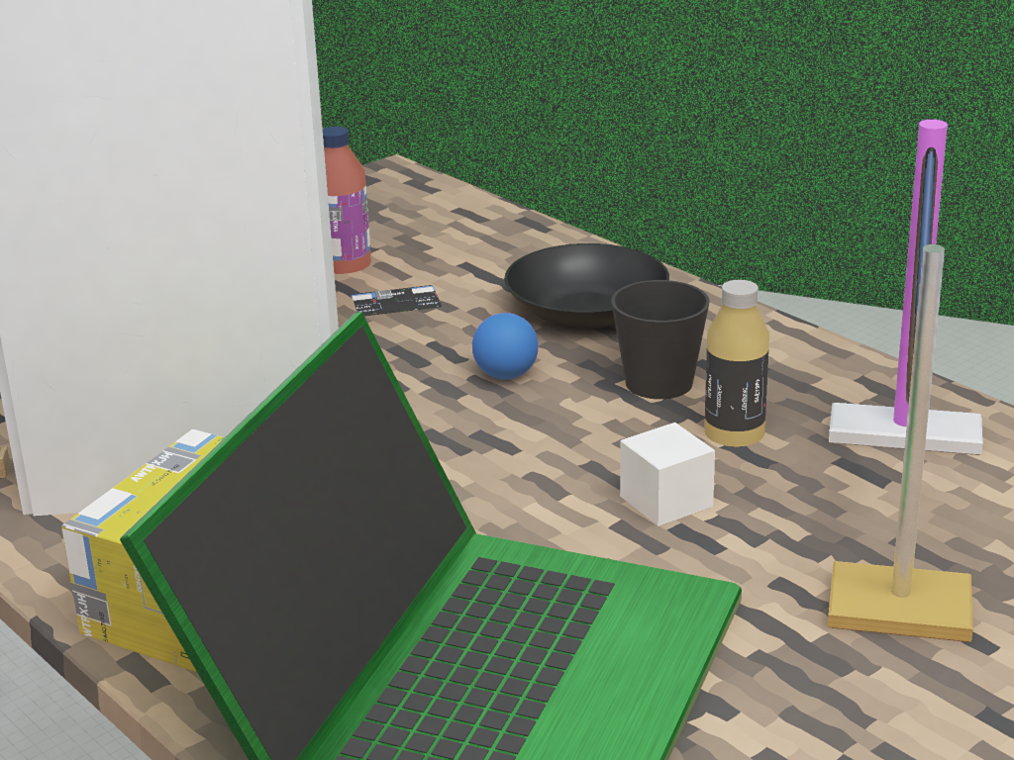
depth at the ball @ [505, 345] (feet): 5.2
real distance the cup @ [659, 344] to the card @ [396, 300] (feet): 1.1
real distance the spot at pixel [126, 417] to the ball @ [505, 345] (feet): 1.2
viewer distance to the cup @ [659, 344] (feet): 5.1
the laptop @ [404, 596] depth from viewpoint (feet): 4.2
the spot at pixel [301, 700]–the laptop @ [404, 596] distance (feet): 0.5
